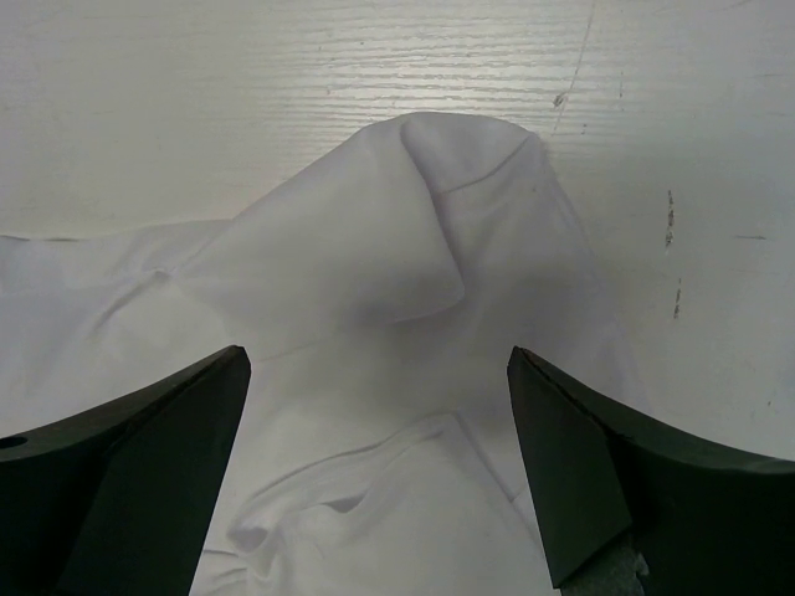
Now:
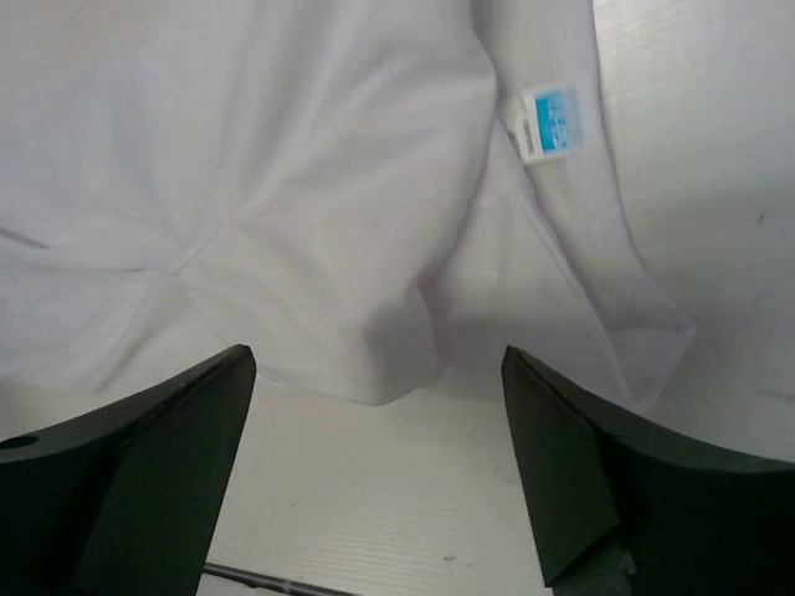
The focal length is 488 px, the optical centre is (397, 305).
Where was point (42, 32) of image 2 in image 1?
[119, 377]
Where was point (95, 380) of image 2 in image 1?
out of view
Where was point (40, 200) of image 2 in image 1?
hidden
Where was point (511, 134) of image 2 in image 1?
out of view
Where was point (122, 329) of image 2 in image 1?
out of view
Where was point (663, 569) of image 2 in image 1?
on the gripper
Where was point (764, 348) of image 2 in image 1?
out of view
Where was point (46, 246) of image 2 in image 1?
hidden
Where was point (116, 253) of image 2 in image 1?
hidden
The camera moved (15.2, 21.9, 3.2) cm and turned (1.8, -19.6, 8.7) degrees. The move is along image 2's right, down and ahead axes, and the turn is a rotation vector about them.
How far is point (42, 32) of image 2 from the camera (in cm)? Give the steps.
In image 1: (119, 377)
Lens distortion: small
Without the rotation = (119, 377) rotated by (-1.8, 19.6, -8.7) degrees = (322, 409)
Parallax in y = 409 - 32 = 377 px
Pixels from centre = 409 - 305 = 104 px
Depth = (focal length · move down - pixels from centre · move ahead) / parallax = (488 · 21.9 - 104 · 3.2) / 377 = (10687.2 - 332.8) / 377 = 10354.4 / 377 = 27.5 cm
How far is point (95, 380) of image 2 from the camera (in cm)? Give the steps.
In image 1: out of view, so can't triangulate
Depth ≈ 37.4 cm
